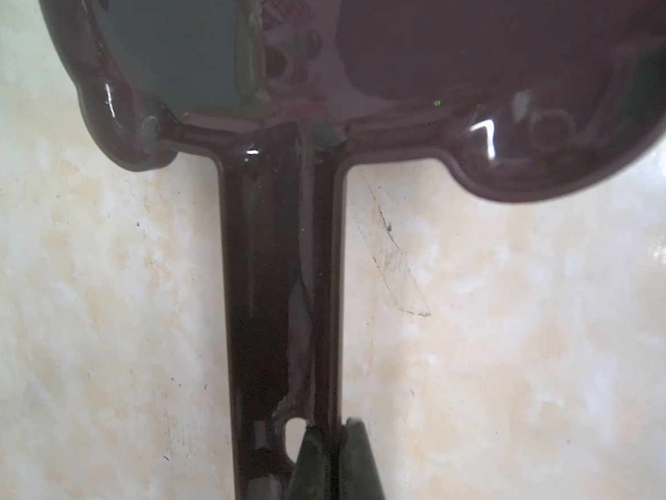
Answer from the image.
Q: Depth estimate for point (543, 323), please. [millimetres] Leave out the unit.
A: 143
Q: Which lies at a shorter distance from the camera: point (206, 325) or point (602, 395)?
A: point (602, 395)
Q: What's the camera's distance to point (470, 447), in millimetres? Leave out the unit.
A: 166
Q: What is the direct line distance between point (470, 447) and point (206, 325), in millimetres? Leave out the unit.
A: 136
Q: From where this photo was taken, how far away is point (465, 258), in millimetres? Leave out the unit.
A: 147
